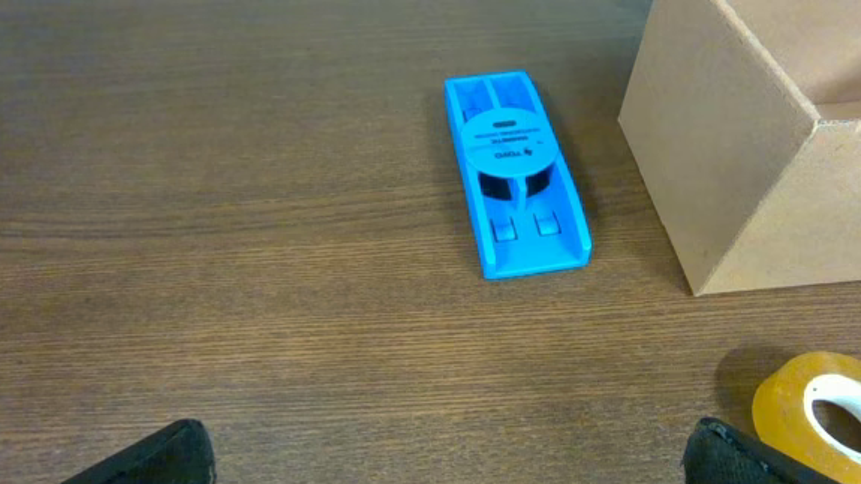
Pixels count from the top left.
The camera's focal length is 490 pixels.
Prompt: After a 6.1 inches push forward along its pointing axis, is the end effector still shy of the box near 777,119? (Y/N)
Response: N.

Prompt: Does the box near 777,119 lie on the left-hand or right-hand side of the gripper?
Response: Right.

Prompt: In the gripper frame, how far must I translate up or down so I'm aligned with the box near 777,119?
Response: Up by 1.8 inches.

